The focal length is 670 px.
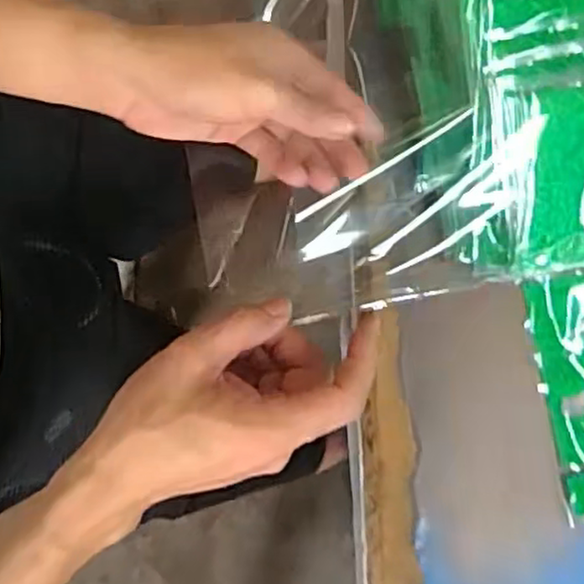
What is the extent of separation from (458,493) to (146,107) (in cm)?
28.0

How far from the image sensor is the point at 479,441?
0.43 metres

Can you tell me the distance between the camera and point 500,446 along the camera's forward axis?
42.7 centimetres

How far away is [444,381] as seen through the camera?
437 mm

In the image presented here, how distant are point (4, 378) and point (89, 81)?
0.27m

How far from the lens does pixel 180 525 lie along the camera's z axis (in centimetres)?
108.3

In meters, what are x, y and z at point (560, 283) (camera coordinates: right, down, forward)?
(0.156, -0.009, 0.425)

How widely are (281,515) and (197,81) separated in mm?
879

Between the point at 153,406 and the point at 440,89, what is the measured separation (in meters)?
0.23

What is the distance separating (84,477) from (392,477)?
179 millimetres

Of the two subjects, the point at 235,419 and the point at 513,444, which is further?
the point at 513,444

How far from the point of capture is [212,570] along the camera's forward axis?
1.09 metres

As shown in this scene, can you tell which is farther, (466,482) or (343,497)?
(343,497)

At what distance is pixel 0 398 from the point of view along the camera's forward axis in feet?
1.64

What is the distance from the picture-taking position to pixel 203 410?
1.074 feet

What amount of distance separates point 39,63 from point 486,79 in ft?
0.78

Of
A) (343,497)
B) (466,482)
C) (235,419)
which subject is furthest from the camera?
(343,497)

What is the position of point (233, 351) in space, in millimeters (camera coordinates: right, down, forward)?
(-31, 28, 344)

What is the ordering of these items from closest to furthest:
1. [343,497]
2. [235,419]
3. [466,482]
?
[235,419] < [466,482] < [343,497]

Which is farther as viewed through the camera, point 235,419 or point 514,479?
point 514,479

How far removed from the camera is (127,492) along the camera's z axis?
33.2cm

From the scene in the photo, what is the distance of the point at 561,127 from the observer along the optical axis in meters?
0.34

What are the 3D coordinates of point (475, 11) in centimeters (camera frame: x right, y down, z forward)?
(9.4, -14.7, 34.1)
